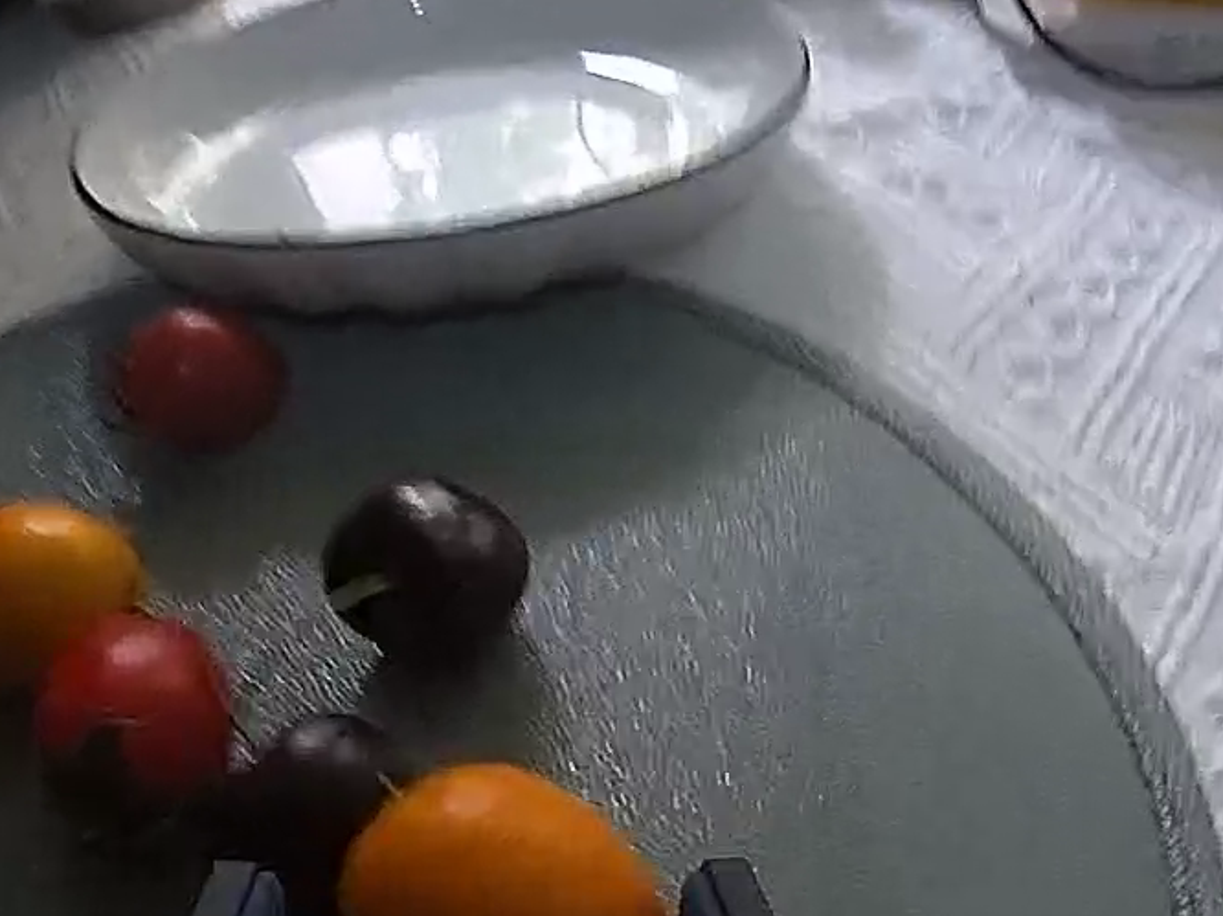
> is the larger plum at x=426, y=568 thinner than 4 centimeters across
A: No
B: Yes
B
> camera to the small dark plum at x=313, y=797 distance pls
A: 13.2 centimeters
B: 6.1 centimeters
A
> Who's closer to the camera, the shiny red tomato or the embossed white tablecloth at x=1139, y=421?
A: the shiny red tomato
B: the embossed white tablecloth
A
